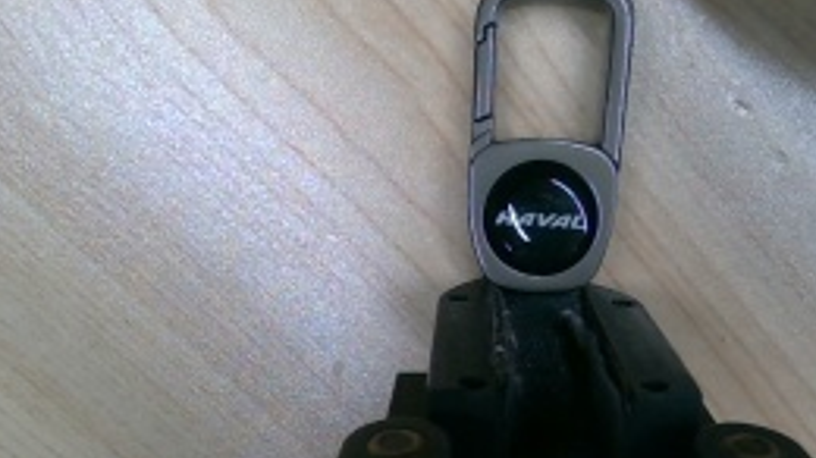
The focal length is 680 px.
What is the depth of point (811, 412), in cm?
11.1
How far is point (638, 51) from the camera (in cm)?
9.7
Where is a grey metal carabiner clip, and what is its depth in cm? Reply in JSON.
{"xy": [541, 192], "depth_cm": 8.2}
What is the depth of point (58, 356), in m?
0.110
